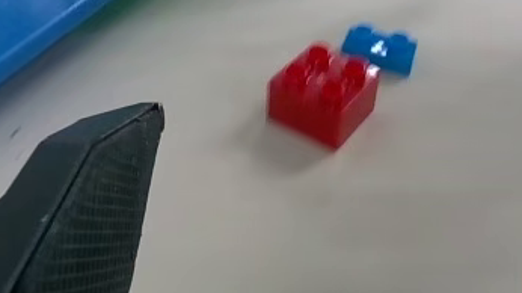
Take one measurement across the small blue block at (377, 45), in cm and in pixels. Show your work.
Actual size ~ 2.9 cm
Edges: (348, 36), (412, 57)
Size in pixels = sqrt((412 - 348)**2 + (57 - 36)**2) = 67 px
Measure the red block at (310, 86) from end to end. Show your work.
Actual size ~ 3.8 cm
Edges: (280, 71), (368, 114)
Size in pixels = sqrt((368 - 280)**2 + (114 - 71)**2) = 98 px
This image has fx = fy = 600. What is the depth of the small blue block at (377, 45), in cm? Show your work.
Depth = focal length * actual size / size in pixels = 600 * 2.9 / 67 = 26.0 cm
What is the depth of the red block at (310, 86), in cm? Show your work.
Depth = focal length * actual size / size in pixels = 600 * 3.8 / 98 = 23.3 cm
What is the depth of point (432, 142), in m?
0.221
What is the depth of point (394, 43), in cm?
25.5
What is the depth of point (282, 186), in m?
0.203
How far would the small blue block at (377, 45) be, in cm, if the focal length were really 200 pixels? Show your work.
Depth = focal length * actual size / size in pixels = 200 * 2.9 / 67 = 8.7 cm
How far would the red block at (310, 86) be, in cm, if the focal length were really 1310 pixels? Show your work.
Depth = focal length * actual size / size in pixels = 1310 * 3.8 / 98 = 50.8 cm
